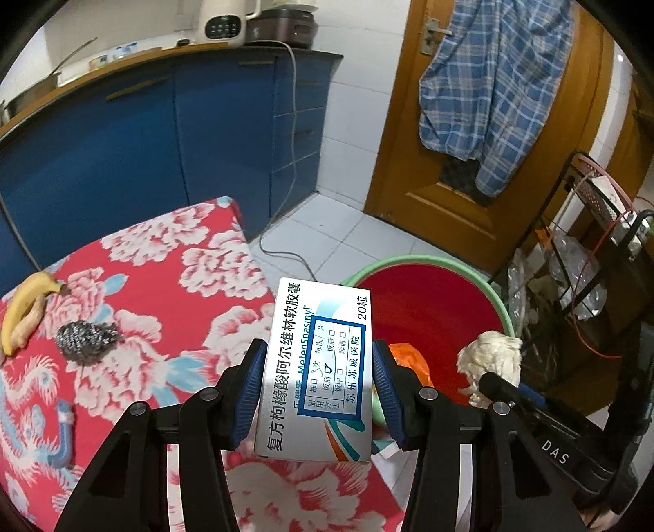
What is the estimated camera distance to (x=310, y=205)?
1.29 meters

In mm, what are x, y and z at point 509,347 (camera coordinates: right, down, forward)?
(153, 55, 159)

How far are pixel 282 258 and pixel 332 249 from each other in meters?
0.23

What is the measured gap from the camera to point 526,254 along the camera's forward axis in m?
0.90

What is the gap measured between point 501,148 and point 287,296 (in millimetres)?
979

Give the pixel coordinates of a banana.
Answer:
[25,303]

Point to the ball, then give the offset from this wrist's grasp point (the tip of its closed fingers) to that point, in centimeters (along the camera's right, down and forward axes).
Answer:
(491, 356), offset (13.5, 2.6, 3.1)

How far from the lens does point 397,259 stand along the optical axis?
1.094 feet

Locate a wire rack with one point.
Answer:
[593,287]

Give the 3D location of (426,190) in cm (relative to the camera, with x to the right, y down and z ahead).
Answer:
(47.7, -40.7, 103.1)

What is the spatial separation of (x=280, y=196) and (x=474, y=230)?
91.6cm

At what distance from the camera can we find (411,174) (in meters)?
1.01

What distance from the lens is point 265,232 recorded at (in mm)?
1120

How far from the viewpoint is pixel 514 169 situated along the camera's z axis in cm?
67.7

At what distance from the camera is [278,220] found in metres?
1.18

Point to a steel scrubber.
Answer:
[88,338]

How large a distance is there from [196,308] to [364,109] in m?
1.10

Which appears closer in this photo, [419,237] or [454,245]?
[454,245]

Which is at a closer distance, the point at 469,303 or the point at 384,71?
the point at 469,303

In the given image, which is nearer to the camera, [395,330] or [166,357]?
[166,357]

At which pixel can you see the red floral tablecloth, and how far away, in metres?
(184,266), 0.257 metres

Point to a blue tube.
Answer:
(63, 430)

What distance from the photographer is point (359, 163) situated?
113.5 centimetres
